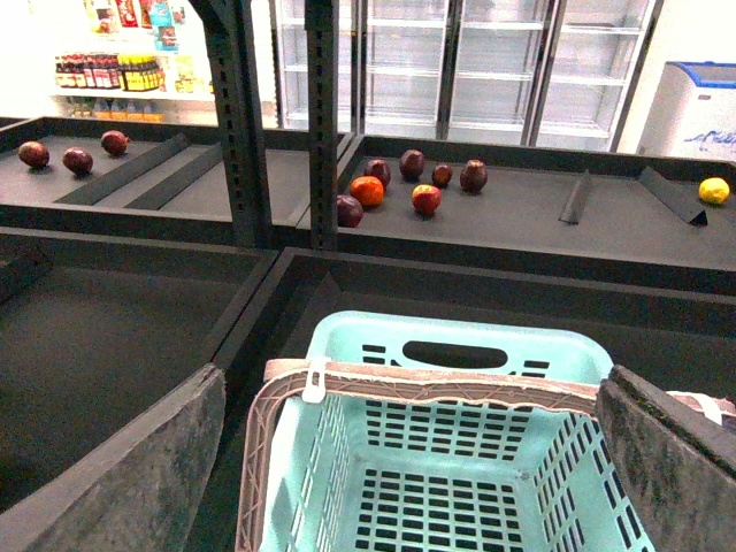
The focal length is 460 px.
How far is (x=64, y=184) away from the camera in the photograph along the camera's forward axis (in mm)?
1362

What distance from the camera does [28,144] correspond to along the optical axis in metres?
1.446

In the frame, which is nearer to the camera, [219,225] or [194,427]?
[194,427]

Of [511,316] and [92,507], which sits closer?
[92,507]

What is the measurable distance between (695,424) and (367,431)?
0.522 meters

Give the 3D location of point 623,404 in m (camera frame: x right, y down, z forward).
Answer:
(0.050, 0.024, 0.090)

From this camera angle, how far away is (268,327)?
0.751 metres

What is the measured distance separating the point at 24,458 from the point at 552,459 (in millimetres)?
636

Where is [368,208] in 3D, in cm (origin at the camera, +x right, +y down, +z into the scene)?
(0.2, -20.1, 126.1)

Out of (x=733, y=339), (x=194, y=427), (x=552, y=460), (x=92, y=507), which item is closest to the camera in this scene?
(x=92, y=507)

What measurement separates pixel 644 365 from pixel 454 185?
842 millimetres

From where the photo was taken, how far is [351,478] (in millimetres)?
557

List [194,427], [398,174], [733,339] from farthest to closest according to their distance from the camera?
[398,174], [733,339], [194,427]

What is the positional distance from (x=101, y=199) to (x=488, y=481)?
1.261 meters

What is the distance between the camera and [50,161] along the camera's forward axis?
1.539 meters

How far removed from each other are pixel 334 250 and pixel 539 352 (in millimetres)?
522

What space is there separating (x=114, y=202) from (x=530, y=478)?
1246mm

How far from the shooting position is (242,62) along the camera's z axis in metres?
0.740

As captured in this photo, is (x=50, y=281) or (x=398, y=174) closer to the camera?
(x=50, y=281)

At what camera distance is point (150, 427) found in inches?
2.98

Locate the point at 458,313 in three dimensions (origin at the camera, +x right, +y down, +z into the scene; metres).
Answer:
(0.165, 0.057, 0.837)

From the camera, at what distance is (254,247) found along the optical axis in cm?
92.0

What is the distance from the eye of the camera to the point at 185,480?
0.274 ft
